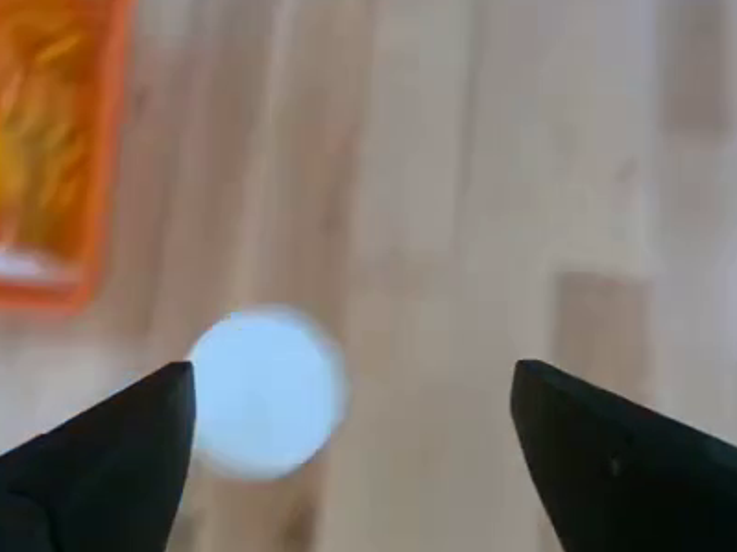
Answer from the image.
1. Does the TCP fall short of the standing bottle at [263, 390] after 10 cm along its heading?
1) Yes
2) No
2)
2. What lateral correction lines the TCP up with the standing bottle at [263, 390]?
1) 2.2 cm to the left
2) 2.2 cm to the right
1)
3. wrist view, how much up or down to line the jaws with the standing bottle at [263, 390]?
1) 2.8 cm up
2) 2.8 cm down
2)
